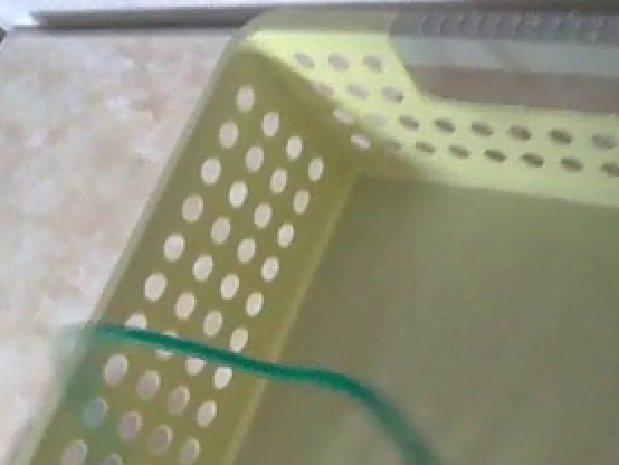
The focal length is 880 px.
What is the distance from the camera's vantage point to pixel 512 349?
297 mm

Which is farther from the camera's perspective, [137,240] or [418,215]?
[418,215]

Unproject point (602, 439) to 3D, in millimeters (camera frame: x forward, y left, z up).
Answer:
(266, -93, -65)

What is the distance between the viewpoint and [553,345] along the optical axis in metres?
0.29

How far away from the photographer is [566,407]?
0.28 metres

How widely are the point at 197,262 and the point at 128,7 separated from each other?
0.855 ft

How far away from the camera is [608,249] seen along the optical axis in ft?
0.97

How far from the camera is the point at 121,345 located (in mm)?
291

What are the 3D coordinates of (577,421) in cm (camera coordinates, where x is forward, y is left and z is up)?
(27.3, -8.7, -6.1)

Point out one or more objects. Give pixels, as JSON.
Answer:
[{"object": "single green strand", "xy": [376, 414]}]

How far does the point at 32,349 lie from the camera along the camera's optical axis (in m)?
0.42

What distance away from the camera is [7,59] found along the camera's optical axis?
0.56 metres

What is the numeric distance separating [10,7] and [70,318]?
250 millimetres

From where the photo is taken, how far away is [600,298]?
29.0 centimetres

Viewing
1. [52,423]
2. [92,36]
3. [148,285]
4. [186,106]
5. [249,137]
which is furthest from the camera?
[92,36]

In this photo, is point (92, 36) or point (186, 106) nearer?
point (186, 106)

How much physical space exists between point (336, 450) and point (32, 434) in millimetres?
102

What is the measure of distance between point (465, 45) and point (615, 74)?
4.7cm
